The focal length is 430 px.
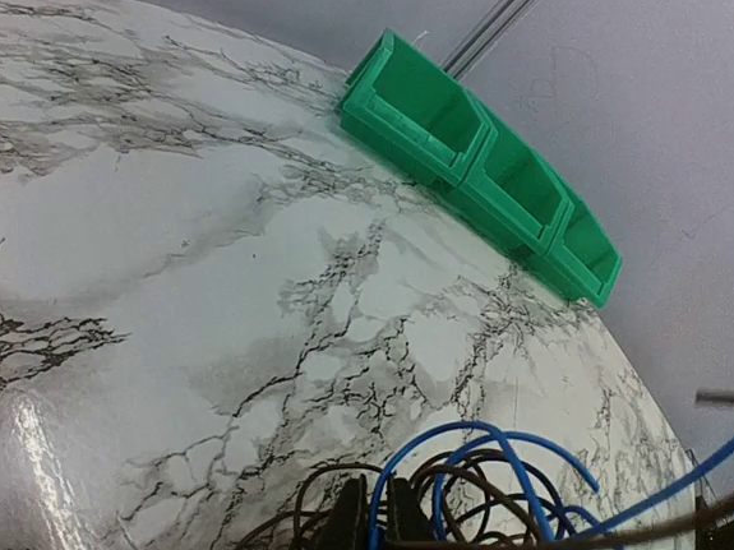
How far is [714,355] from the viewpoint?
46.9 cm

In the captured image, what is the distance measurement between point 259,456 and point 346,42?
1.750 feet

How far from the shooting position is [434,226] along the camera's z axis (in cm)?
34.7

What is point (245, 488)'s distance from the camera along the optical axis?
0.122m

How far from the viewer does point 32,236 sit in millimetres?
123

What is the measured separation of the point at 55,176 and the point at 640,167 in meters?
0.651

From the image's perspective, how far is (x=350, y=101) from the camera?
1.062ft

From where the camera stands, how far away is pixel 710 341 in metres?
0.472

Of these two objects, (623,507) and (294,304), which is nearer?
(294,304)

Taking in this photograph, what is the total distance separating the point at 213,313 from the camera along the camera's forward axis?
0.521ft

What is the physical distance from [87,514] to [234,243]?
131mm

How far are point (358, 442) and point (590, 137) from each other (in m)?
0.587

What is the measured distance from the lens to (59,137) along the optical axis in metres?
0.156

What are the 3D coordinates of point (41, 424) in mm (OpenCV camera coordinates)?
(-92, 42, 93)

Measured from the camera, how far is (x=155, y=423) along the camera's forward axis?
0.117 metres

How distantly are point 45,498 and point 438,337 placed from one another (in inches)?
8.27

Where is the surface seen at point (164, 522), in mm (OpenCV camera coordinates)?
(-58, 70, 99)

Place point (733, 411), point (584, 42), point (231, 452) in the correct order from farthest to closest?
point (584, 42), point (733, 411), point (231, 452)

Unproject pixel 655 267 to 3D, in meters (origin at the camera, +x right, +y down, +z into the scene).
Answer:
(0.410, -0.010, 0.519)

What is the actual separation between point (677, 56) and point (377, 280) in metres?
0.586

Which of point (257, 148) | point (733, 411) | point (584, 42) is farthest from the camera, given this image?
point (584, 42)

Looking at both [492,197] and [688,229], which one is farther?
[688,229]

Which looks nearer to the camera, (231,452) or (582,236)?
(231,452)
